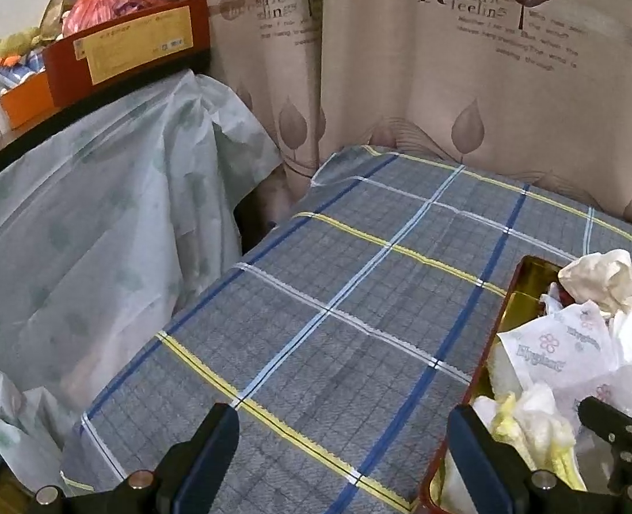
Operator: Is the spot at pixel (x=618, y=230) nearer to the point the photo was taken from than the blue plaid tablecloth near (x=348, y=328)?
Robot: No.
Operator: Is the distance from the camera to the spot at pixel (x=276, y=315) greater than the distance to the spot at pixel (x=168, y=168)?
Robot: No.
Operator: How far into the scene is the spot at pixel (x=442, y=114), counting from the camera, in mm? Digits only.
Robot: 497
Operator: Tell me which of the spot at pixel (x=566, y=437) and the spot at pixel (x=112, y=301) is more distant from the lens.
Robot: spot at pixel (x=112, y=301)
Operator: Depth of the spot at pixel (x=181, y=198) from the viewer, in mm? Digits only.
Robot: 700
